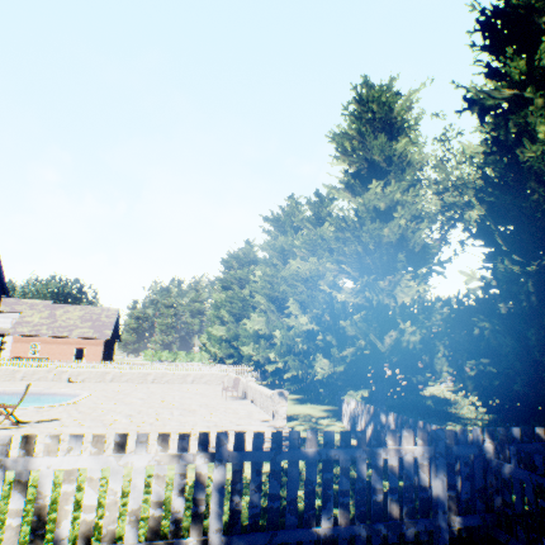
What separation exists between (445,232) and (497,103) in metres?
27.1

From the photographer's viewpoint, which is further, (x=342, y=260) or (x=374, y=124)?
(x=374, y=124)

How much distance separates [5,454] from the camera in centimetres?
408

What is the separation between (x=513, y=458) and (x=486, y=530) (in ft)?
3.43

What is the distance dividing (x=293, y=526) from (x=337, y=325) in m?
10.4

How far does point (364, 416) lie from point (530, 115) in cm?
837

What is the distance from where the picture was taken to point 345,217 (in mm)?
14985

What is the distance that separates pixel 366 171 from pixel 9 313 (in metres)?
67.6

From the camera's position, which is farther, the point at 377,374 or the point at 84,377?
the point at 84,377

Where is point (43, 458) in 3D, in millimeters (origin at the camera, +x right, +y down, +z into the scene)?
(-2153, 1764, 4100)

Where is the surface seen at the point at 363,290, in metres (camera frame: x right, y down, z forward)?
(3.27, 0.64, 14.14)

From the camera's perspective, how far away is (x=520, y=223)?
868cm

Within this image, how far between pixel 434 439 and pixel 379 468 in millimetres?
790

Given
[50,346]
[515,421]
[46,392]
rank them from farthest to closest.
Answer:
[50,346] → [46,392] → [515,421]

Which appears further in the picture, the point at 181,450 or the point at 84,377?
the point at 84,377

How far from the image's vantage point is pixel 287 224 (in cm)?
2469

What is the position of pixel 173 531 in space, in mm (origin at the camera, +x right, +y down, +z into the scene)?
(-974, 2602, 4247)

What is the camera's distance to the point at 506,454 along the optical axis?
15.9ft

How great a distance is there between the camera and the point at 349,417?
12.8 meters

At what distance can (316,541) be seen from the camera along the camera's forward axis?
5086 millimetres

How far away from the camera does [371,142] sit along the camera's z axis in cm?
1509

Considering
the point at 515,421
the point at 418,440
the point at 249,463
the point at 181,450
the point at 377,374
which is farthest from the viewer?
the point at 377,374

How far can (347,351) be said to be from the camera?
13.4 meters
